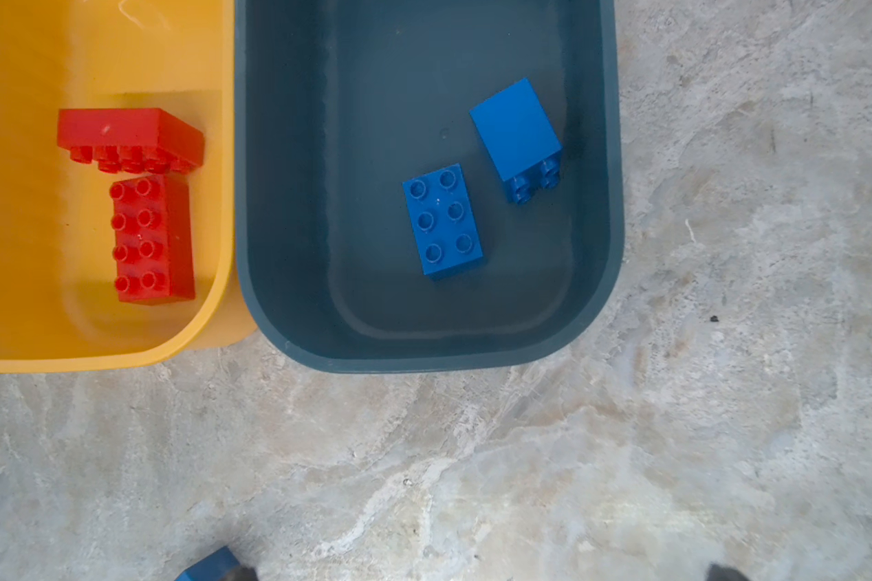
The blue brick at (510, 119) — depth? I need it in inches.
8.7
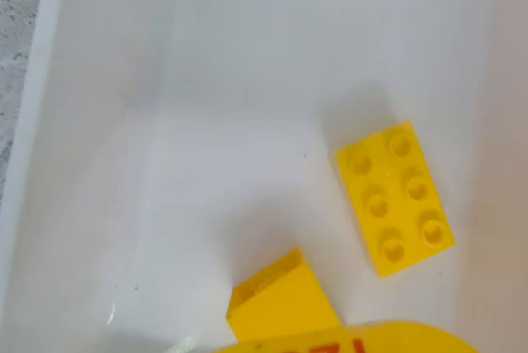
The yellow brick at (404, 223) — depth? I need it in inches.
7.3
